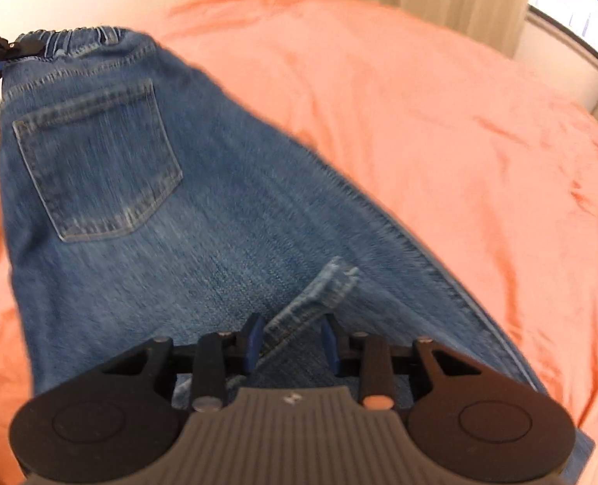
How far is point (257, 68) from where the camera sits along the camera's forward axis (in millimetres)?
297

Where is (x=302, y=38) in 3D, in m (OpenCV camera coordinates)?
(0.005, -0.298, 0.348)

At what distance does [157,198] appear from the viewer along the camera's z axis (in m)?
0.19

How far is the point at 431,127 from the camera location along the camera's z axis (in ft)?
0.80

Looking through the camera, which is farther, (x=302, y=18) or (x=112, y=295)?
(x=302, y=18)

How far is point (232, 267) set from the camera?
17.0 centimetres

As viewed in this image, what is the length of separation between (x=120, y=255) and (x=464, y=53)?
582mm

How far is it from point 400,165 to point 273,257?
0.414 ft

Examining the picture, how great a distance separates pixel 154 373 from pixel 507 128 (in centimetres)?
38.8

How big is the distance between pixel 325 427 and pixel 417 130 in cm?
26.1

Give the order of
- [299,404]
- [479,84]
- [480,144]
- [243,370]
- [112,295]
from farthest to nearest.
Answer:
[479,84]
[480,144]
[112,295]
[243,370]
[299,404]

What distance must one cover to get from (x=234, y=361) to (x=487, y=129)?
12.94 inches

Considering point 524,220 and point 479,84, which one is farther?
point 479,84

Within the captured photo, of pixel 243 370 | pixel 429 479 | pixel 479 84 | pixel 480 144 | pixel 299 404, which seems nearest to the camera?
pixel 429 479

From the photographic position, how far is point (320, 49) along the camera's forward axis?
32.7cm

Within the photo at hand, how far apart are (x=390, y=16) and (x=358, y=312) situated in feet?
2.04

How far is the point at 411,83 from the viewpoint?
0.29 m

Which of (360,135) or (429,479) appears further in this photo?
(360,135)

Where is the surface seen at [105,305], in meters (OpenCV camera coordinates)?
(-0.126, 0.040, 0.156)

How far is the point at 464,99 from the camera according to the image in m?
0.28

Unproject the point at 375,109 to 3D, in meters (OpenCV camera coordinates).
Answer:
(0.074, -0.130, 0.254)

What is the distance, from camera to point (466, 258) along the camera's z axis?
176 millimetres

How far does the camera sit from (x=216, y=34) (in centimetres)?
37.3
